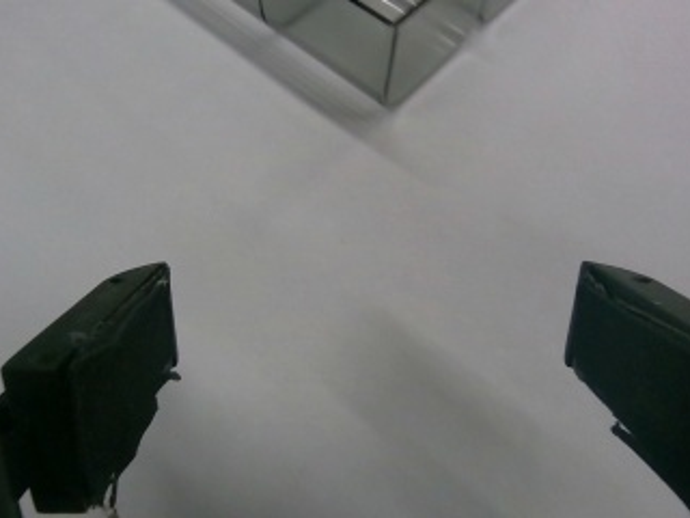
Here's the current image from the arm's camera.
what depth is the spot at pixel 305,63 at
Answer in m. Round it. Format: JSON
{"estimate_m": 0.19}
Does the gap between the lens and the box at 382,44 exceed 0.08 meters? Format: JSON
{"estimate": true}
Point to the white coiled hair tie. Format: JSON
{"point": null}
